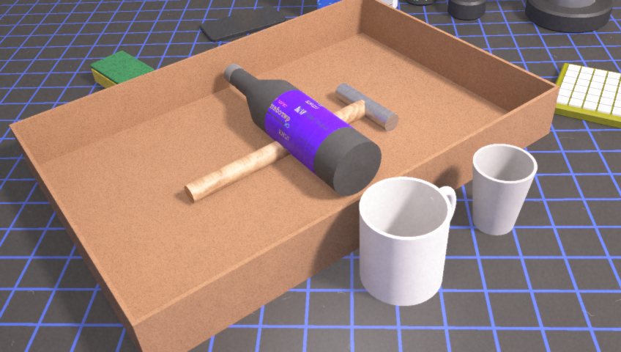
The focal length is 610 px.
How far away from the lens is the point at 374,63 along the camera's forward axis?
100.1cm

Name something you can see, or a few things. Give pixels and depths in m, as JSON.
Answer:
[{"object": "bottle", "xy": [309, 132], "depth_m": 0.748}, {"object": "phone", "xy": [242, 23], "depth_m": 1.125}, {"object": "hammer", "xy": [278, 152], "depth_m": 0.801}, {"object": "cup", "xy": [497, 194], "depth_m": 0.649}]

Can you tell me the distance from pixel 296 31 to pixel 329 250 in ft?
1.518

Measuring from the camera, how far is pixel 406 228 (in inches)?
26.59

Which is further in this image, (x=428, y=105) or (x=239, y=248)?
(x=428, y=105)

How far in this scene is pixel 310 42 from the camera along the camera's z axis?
40.32 inches

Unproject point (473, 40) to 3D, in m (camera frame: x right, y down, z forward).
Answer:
(0.282, -0.234, 1.047)

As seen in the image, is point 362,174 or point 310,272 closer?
point 310,272

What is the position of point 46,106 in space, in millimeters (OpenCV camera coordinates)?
(-418, -110, 958)

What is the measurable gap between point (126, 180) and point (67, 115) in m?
0.126

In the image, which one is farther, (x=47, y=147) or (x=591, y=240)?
(x=47, y=147)

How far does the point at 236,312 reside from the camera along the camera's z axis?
0.616m

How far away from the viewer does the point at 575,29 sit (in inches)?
40.92

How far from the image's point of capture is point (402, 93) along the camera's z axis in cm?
92.8

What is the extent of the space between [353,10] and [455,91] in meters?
0.246

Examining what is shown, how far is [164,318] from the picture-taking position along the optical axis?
1.822 ft

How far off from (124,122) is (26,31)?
1.454 ft

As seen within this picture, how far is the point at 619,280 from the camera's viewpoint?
0.639m
